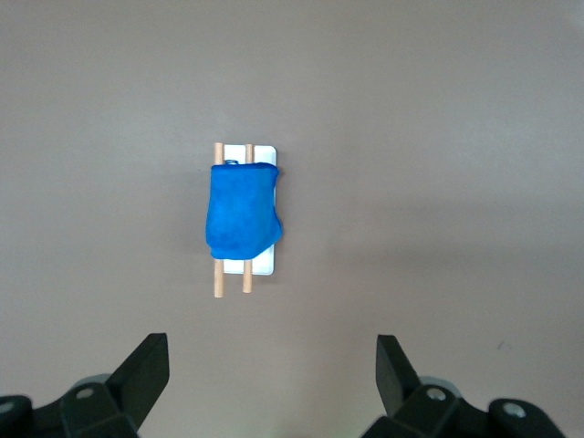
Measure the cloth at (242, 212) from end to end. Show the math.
Actual span ≈ 14.7 cm
Edge pixels: (240, 164), (244, 259)
Apparent span = √((244 − 240)² + (259 − 164)²) = 95 px
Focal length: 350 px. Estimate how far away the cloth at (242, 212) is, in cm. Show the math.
Distance from the camera = focal length × actual span / apparent span = 350 × 14.7 / 95 = 54.2 cm
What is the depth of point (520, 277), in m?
0.663
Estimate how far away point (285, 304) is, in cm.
69.3
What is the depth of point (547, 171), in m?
0.633
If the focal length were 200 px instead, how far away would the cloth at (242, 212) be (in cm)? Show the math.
Distance from the camera = focal length × actual span / apparent span = 200 × 14.7 / 95 = 30.9 cm
